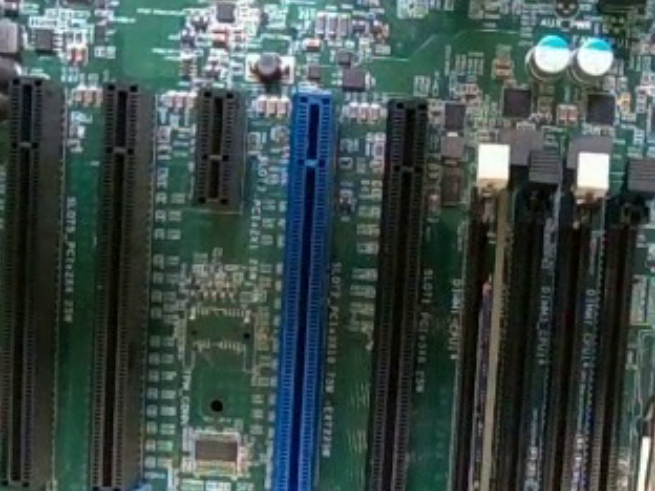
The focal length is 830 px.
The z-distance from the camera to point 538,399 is 0.18 metres.
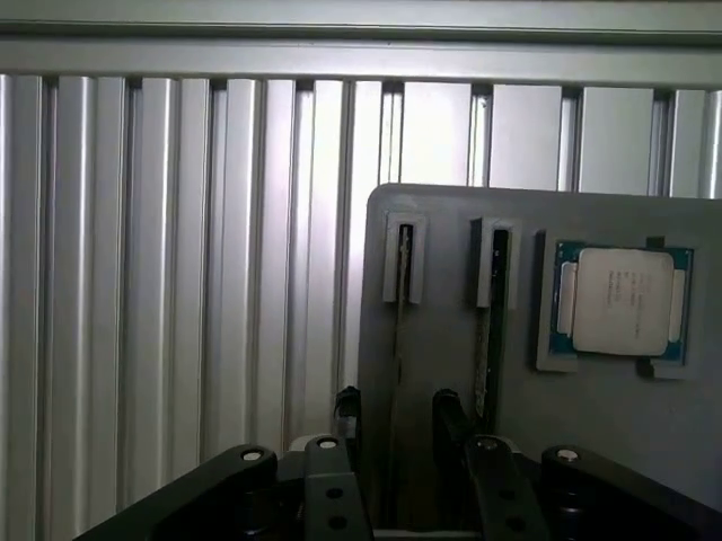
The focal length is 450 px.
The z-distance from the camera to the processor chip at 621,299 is 0.17 metres.
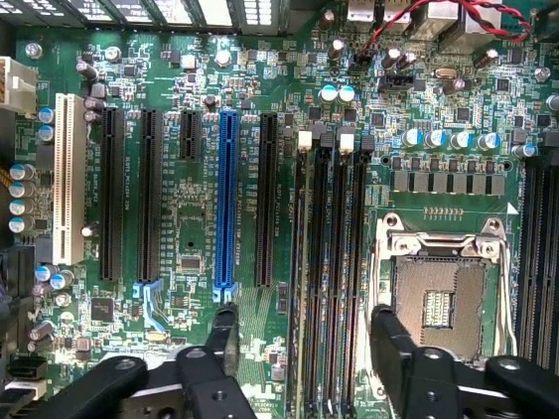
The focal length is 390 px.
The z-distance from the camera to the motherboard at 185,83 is 0.20 metres.
